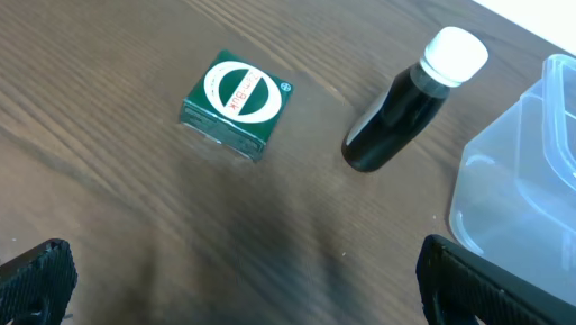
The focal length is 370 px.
(1) Would the left arm have the shorter reach to the dark bottle at (403, 110), if arms stood at the photo's left and right edges?
1: no 2: yes
Solution: 1
(2) With the picture turned half a revolution, where would the dark bottle at (403, 110) lie relative to the gripper, right or left?
1: right 2: left
Solution: 2
(3) To put the container at (522, 201) at the image centre by turning the camera, should the camera turn right or left?
1: right 2: left
Solution: 1
(4) Would the white cap at (455, 53) survive a crop that discards everything to the left of the gripper?
1: yes 2: no
Solution: 1
(5) Would the white cap at (455, 53) have a smaller row number than the dark bottle at (403, 110) in an image array where row 0 is the top?
1: no 2: yes
Solution: 2
